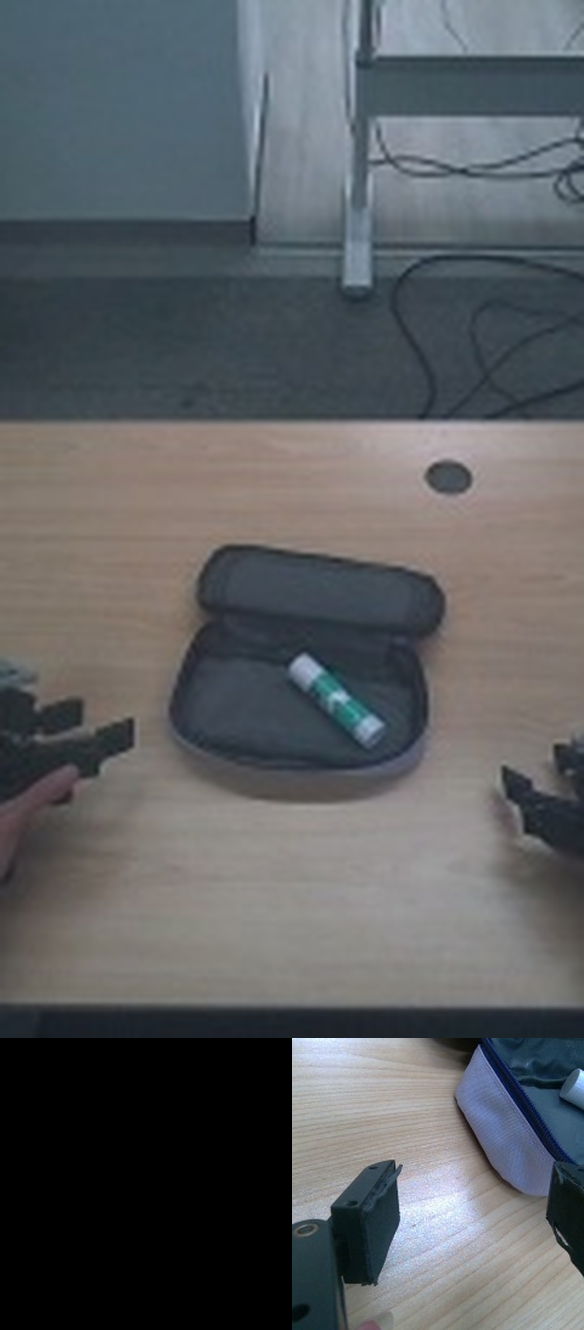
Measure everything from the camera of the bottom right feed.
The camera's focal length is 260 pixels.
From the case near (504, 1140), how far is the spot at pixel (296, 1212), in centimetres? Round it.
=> Estimated: 11 centimeters.
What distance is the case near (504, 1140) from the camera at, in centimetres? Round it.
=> Approximately 14 centimeters.
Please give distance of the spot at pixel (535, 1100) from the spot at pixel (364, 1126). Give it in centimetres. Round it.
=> Straight line: 13 centimeters.
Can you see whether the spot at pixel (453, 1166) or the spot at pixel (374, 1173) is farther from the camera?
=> The spot at pixel (453, 1166) is further away.
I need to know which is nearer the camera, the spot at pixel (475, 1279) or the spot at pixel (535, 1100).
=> Closer: the spot at pixel (475, 1279)
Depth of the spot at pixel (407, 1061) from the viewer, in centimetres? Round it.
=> Close to 19 centimeters.
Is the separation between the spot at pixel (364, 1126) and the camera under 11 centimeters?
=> nope
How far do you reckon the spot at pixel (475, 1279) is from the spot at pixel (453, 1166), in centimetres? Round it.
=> It's about 6 centimeters.
